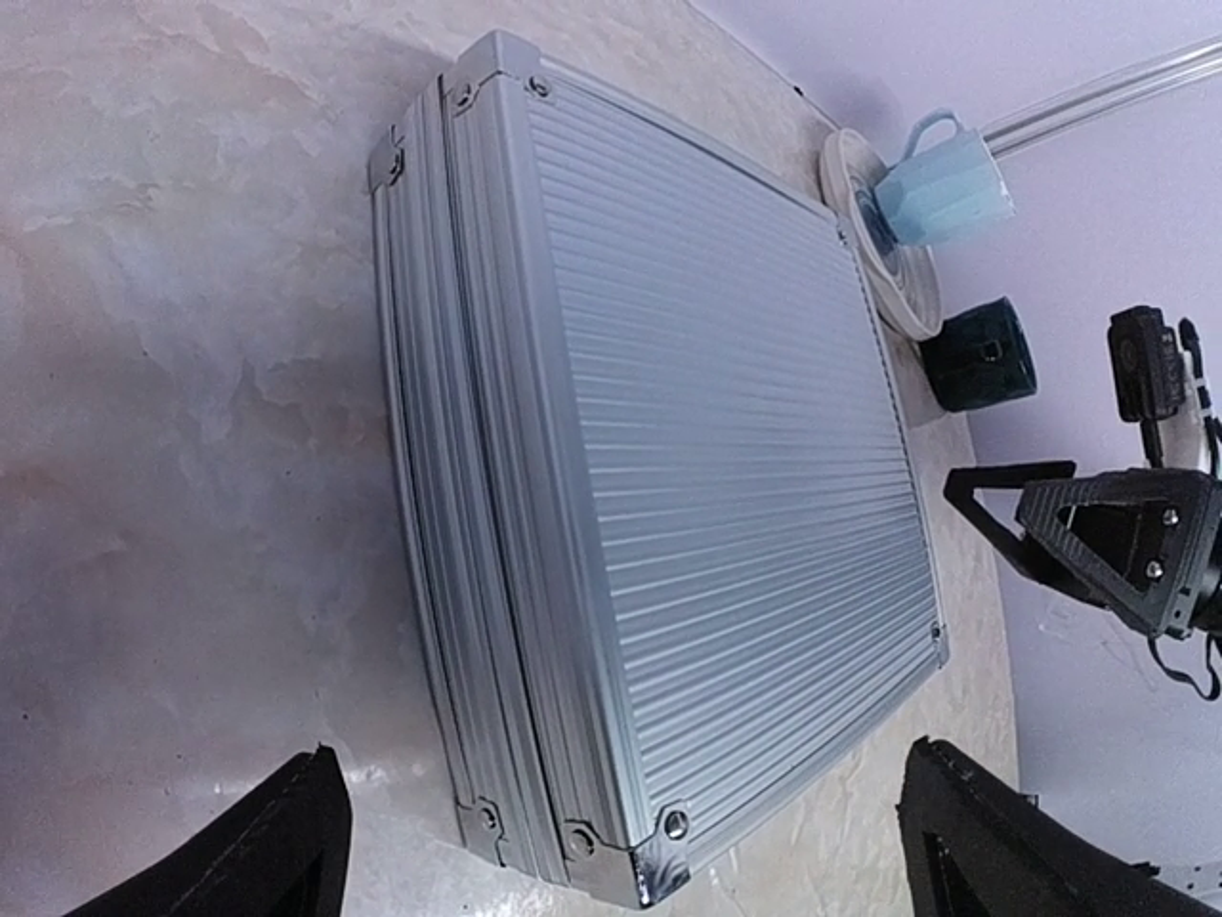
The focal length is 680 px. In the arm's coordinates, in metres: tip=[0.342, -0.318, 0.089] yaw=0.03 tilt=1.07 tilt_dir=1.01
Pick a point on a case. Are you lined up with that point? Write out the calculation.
Case: at (663, 530)
Spot straight below the gripper: (383, 755)
Offset right in the picture ≈ 0.032 m
Offset up in the picture ≈ 0.050 m
Picture right, in the arm's axes = (cos(yaw), sin(yaw)) = (cos(0.03), sin(0.03)) = (1.000, 0.030)
Picture up, in the arm's axes = (-sin(yaw), cos(yaw)) = (-0.030, 1.000)
Move = offset right × picture right + offset up × picture up = 0.032 × (1.000, 0.030) + 0.050 × (-0.030, 1.000) = (0.030, 0.051) m
Goal = tip + move = (0.342, -0.318) + (0.030, 0.051) = (0.372, -0.267) m
Length of the move = √(0.030² + 0.051²) = 0.059 m
Lined up (within 0.02 m)? 0.059 ≥ 0.02, so no
